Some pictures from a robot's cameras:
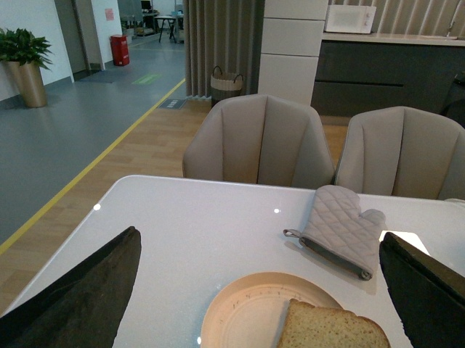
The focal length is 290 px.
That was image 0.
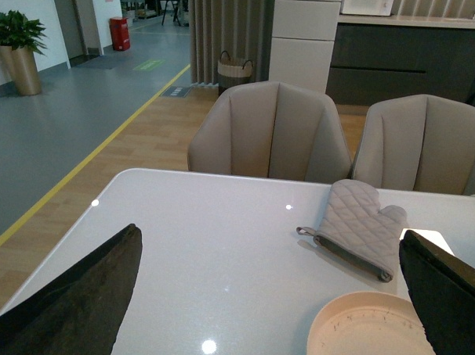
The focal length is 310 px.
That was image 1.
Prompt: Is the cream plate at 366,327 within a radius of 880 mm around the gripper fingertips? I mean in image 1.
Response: yes

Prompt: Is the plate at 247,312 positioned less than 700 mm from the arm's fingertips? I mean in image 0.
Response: yes

